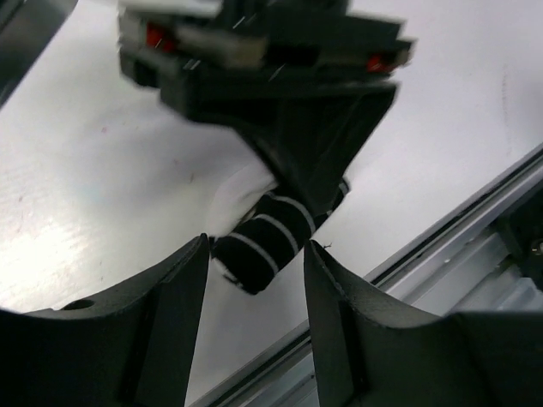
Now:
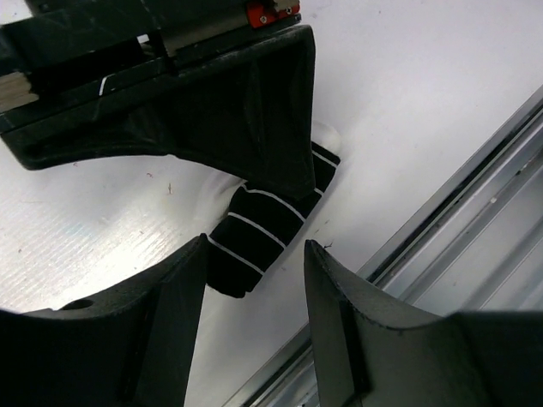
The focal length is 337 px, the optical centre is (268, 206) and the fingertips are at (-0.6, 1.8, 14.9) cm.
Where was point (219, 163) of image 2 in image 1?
[292, 165]
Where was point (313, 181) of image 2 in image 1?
[331, 204]
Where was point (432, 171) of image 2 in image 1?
[408, 224]
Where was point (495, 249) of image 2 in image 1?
[443, 301]
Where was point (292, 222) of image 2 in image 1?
[308, 234]
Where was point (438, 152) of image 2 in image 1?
[415, 210]
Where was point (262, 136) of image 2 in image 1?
[325, 155]
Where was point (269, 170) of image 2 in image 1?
[310, 185]
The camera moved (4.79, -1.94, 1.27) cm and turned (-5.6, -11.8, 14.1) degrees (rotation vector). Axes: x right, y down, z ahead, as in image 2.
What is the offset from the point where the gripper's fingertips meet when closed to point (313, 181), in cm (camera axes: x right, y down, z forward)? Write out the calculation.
In image 1: (331, 204)
Lens distortion: small
Corrected for the turn = (331, 204) rotated by (5.6, 11.8, -14.1) degrees = (400, 145)
Parallax in x = 400 − 313 = 87 px
Pixels from centre = 400 − 268 = 132 px
Depth = (focal length × move right − pixels from centre × move ahead) / parallax = (337 × 4.79 − 132 × 1.27) / 87 = (1614.23 − 167.64) / 87 = 1446.59 / 87 = 16.6 cm
Right of the camera = (x − centre x) × depth / focal length = (313 − 268) × 16.6 / 337 = 2.2 cm
Down from the camera = (y − centre y) × depth / focal length = (181 − 206) × 16.6 / 337 = -1.2 cm
Offset = (right, down, depth) − fingertips = (2.2, -1.2, 16.6) − (-0.6, 1.8, 14.9) = (2.8, -3.0, 1.7) cm
Between the fingers? no
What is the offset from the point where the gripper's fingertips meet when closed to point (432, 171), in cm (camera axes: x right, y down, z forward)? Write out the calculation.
In image 1: (408, 224)
Lens distortion: small
Corrected for the turn = (408, 224) rotated by (5.6, 11.8, -14.1) degrees = (495, 143)
Parallax in x = 495 − 432 = 63 px
Pixels from centre = 495 − 268 = 227 px
Depth = (focal length × move right − pixels from centre × move ahead) / parallax = (337 × 4.79 − 227 × 1.27) / 63 = (1614.23 − 288.29) / 63 = 1325.94 / 63 = 21.0 cm
Right of the camera = (x − centre x) × depth / focal length = (432 − 268) × 21.0 / 337 = 10.2 cm
Down from the camera = (y − centre y) × depth / focal length = (171 − 206) × 21.0 / 337 = -2.2 cm
Offset = (right, down, depth) − fingertips = (10.2, -2.2, 21.0) − (-0.6, 1.8, 14.9) = (10.8, -4.0, 6.1) cm
Between the fingers? no
